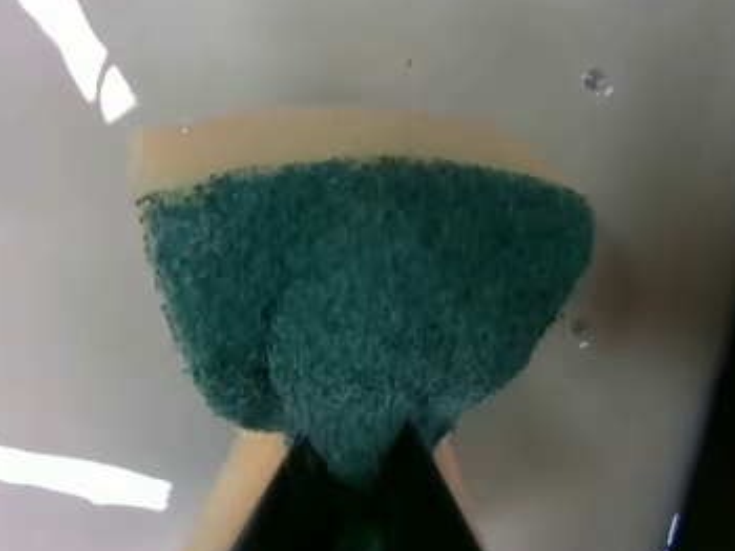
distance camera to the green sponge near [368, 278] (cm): 8.8
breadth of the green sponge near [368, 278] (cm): 3.6
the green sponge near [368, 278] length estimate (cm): 5.3
